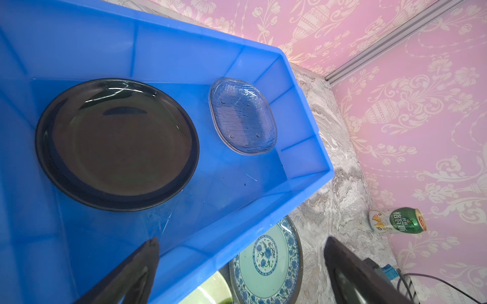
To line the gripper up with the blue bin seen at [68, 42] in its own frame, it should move 6in left and 4in up.
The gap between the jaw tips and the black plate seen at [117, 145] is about 7in.
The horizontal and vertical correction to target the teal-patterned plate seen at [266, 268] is 2in right and 8in down.
